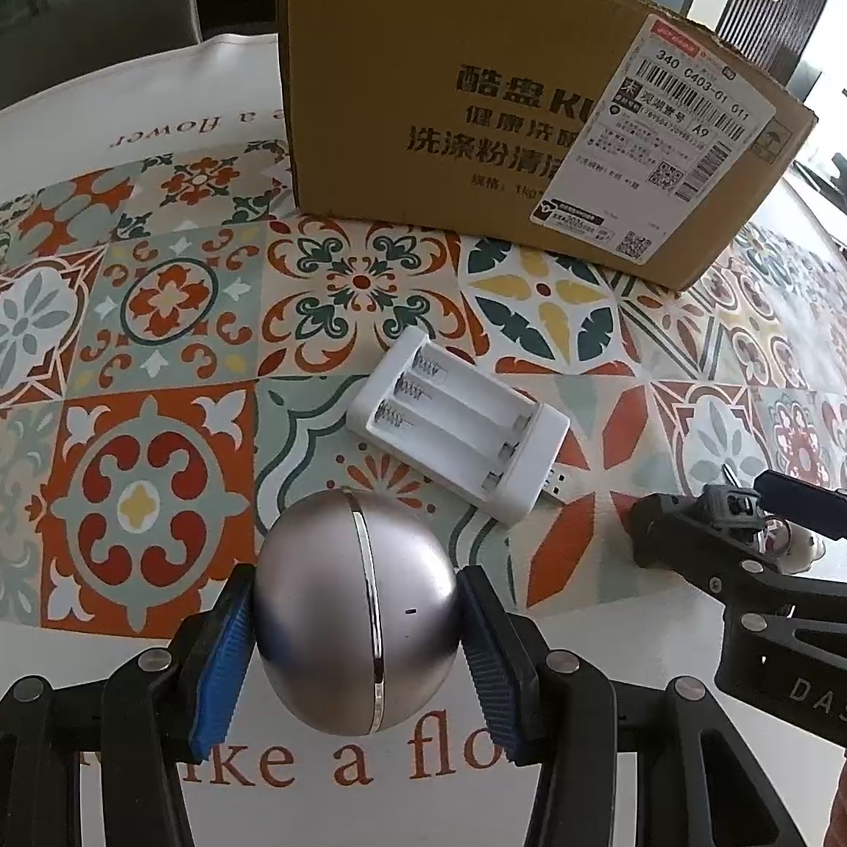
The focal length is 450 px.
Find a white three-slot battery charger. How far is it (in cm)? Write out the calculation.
Location: (459, 426)
Endpoints: (373, 370), (548, 478)
Size in the image = √((548 − 373)² + (478 − 370)²) = 206 px
Real size ≈ 7.6 cm
Depth = focal length × real size ÷ size in the image = 450 × 7.6 ÷ 206 = 16.6 cm
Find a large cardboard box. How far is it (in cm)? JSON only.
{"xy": [511, 110], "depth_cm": 13.5}
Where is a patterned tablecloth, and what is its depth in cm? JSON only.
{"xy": [143, 330], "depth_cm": 18.9}
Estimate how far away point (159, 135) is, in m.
0.252
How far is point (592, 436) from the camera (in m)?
0.179
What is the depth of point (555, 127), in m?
0.137
